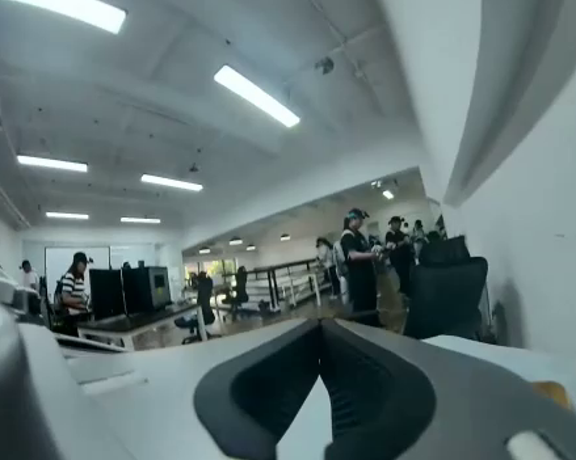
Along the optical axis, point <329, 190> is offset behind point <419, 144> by 1.02 m.
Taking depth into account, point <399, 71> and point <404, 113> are 0.92 m apart.
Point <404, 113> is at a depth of 2.55 m.
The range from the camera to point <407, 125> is 2.53 m.
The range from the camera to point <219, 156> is 4.34 m.
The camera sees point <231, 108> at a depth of 2.78 m.
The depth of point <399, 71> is 1.79 m.
